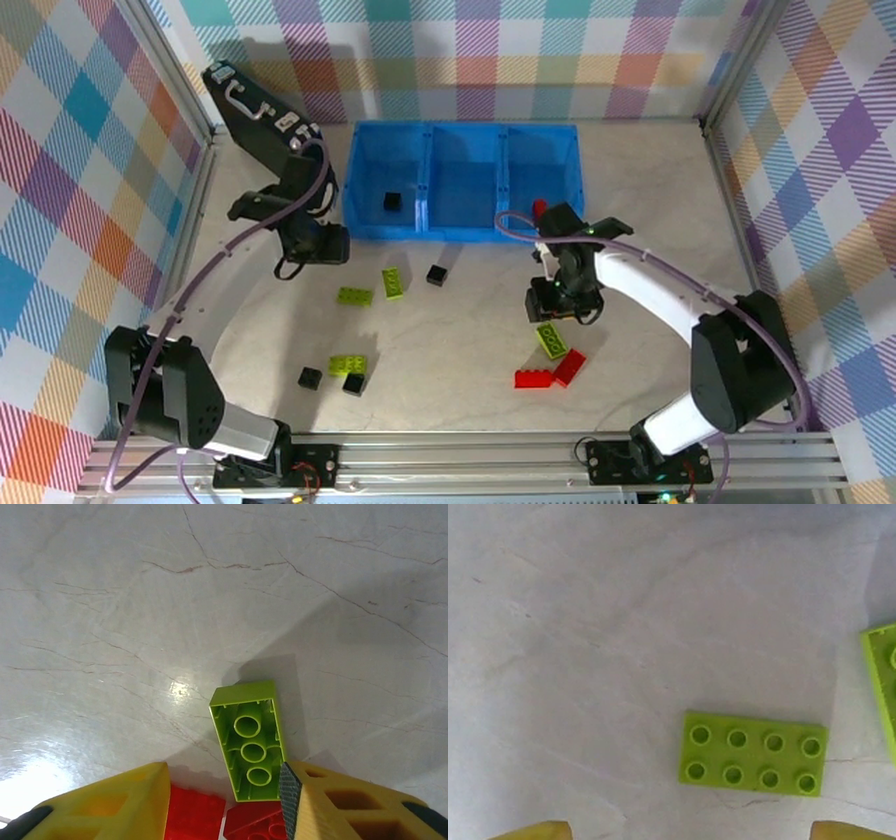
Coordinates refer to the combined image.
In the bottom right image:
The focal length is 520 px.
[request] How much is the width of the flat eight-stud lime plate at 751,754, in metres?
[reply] about 0.031 metres
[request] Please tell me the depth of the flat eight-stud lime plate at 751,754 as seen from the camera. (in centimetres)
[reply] about 22.4 centimetres
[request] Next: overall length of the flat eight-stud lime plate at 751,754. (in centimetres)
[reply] about 6.3 centimetres
